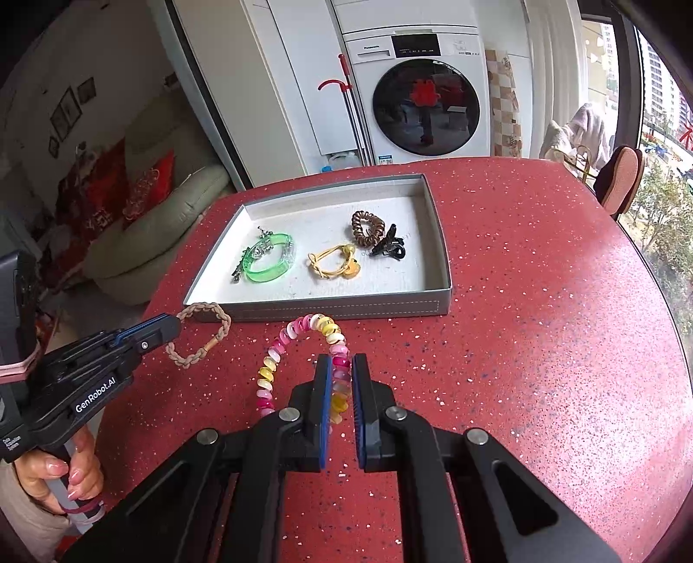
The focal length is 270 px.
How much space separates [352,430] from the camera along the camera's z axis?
18.8 centimetres

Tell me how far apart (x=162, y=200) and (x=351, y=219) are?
46.74 inches

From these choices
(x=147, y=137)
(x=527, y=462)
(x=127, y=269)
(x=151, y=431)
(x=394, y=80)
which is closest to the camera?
(x=527, y=462)

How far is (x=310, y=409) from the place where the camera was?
7.9cm

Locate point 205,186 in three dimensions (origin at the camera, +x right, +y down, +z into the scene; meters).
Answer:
(-0.541, -0.441, 0.914)

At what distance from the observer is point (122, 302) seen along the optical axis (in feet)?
3.79

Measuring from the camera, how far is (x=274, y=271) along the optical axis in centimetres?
30.7

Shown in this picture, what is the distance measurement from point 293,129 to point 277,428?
1.09 m

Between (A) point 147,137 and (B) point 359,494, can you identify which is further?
(A) point 147,137

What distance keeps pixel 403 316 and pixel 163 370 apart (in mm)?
293

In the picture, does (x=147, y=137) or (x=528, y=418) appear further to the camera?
(x=147, y=137)

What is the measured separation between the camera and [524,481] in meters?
0.04

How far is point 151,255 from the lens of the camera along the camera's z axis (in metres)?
0.96

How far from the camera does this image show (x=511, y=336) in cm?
19.7

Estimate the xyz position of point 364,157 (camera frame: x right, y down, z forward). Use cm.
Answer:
(11.1, -60.4, 104.8)

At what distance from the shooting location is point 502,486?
1.75 inches

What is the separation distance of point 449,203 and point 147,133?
1.76 metres

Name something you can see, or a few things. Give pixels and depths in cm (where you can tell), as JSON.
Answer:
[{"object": "bench", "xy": [542, 325], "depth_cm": 19.3}, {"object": "tray", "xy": [329, 310]}]
